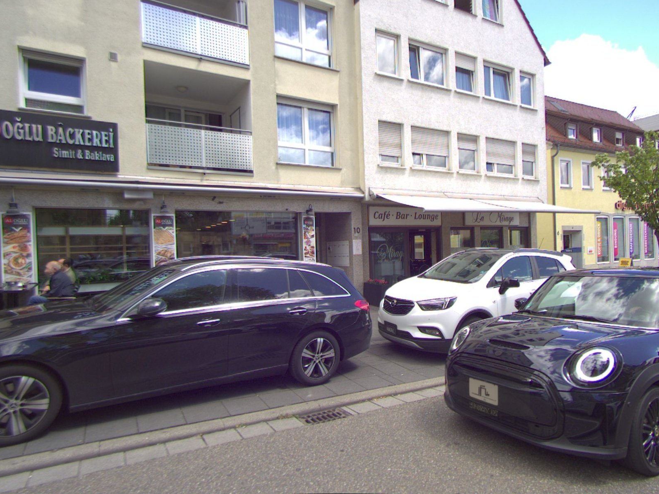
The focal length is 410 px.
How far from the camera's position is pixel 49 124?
8.25 metres

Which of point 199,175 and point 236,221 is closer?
point 199,175

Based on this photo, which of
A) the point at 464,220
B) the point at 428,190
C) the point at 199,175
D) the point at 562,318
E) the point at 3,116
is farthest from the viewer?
the point at 464,220

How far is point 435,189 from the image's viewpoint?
13.1m

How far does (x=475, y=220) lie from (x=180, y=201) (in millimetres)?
10182

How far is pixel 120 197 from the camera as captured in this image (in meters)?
8.94

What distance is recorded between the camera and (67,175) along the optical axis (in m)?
8.25

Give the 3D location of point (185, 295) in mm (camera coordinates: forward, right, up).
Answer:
(5594, -1958, -640)

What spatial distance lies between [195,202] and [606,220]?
25.4m

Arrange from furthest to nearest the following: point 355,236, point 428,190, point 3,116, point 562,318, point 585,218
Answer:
point 585,218, point 428,190, point 355,236, point 3,116, point 562,318

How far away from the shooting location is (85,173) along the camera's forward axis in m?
8.58

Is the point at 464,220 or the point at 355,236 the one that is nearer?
the point at 355,236

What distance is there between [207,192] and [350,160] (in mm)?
4292

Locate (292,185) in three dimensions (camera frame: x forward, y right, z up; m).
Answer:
(10.90, -0.99, 1.57)

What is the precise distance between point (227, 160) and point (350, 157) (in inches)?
143

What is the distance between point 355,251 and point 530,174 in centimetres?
845

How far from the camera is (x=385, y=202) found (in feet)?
42.0

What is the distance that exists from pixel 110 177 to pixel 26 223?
171 centimetres

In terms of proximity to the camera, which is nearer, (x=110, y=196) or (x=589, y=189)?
(x=110, y=196)

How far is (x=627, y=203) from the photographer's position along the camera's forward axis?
10506mm

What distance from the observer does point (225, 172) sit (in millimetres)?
10074

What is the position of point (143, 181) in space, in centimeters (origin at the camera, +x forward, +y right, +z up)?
(894, -402, 136)

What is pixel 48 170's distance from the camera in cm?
829
